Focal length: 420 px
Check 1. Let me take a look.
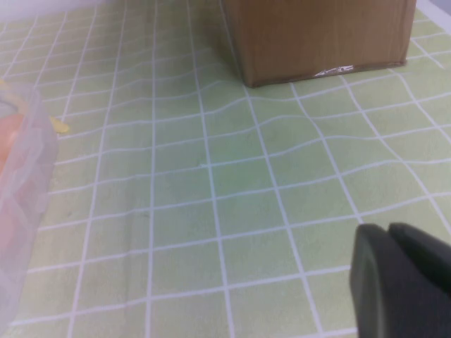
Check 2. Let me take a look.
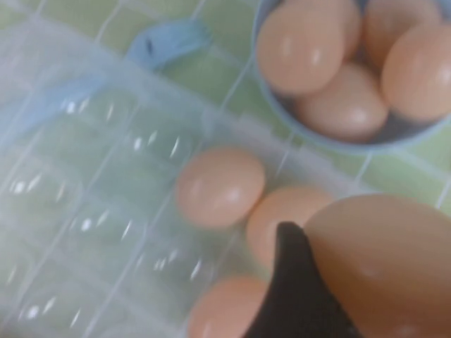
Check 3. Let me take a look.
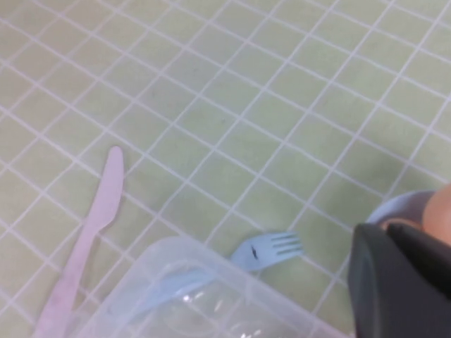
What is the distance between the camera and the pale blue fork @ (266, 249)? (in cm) 32.0
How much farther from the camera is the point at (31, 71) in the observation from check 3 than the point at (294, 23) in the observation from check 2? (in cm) 22.8
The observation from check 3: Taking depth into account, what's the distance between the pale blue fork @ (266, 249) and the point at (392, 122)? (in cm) 15.6
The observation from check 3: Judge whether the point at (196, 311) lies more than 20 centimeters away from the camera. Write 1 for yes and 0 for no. 1
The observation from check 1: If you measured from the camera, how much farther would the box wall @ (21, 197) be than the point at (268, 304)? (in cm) 4.2
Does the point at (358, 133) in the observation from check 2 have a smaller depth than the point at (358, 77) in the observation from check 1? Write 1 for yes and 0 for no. 1
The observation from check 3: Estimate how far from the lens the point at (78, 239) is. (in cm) 34.2
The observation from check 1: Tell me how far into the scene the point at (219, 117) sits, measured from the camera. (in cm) 38.7
